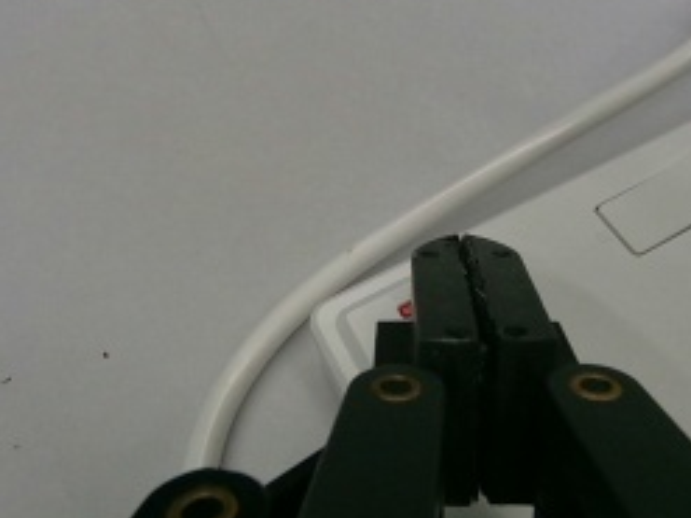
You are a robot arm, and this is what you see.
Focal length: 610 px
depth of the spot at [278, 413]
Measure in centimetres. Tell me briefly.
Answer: Measured from the camera, the spot at [278, 413] is 13.3 centimetres away.
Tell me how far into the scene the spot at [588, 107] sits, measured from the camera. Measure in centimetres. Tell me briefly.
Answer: The distance from the camera to the spot at [588, 107] is 14.0 centimetres.
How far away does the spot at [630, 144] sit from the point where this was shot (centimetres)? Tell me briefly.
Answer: The camera sees the spot at [630, 144] at a depth of 15.8 centimetres.
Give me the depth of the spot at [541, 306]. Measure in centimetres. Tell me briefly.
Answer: Along the camera's viewing axis, the spot at [541, 306] is 7.8 centimetres out.
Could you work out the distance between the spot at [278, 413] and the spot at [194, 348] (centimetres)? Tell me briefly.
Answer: Between the spot at [278, 413] and the spot at [194, 348], the distance is 2.6 centimetres.
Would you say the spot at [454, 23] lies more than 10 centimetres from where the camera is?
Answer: yes
